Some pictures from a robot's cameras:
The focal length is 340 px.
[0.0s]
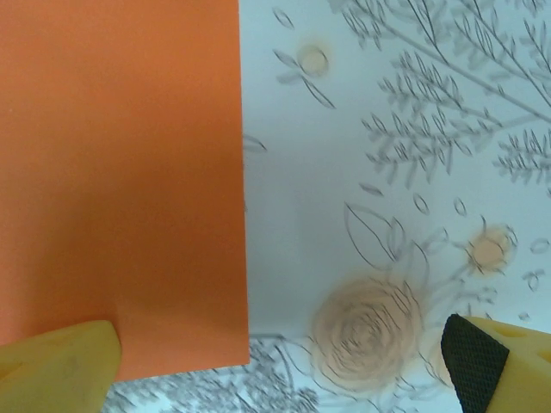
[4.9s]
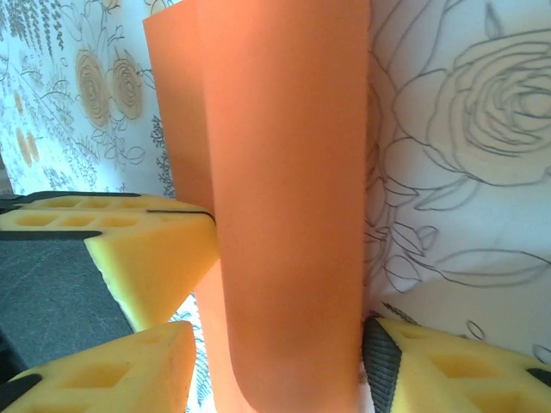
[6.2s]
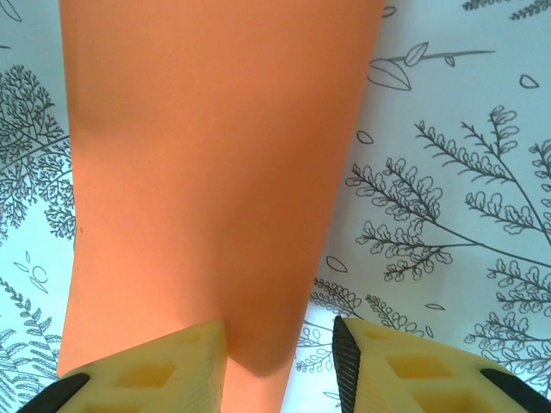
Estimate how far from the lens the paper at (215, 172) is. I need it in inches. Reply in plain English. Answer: That's 4.0 inches.
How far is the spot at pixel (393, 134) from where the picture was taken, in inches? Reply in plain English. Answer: Close to 3.4 inches.
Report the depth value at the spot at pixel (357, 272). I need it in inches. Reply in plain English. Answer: It's roughly 3.8 inches from the lens.
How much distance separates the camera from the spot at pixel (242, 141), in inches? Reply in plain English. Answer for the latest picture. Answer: Close to 3.8 inches.
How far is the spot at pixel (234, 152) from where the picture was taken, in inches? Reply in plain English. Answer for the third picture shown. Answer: Somewhere near 3.9 inches.
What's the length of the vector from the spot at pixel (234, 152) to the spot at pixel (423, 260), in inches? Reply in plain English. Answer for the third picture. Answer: My estimate is 2.4 inches.
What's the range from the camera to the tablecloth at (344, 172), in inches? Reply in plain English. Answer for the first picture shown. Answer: It's 4.1 inches away.
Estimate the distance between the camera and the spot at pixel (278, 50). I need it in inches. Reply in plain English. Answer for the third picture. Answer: It's about 3.4 inches away.
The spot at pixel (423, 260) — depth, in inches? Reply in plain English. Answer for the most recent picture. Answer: The spot at pixel (423, 260) sits about 3.6 inches away.
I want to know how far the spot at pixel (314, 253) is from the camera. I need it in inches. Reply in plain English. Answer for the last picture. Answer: It's roughly 3.9 inches from the lens.
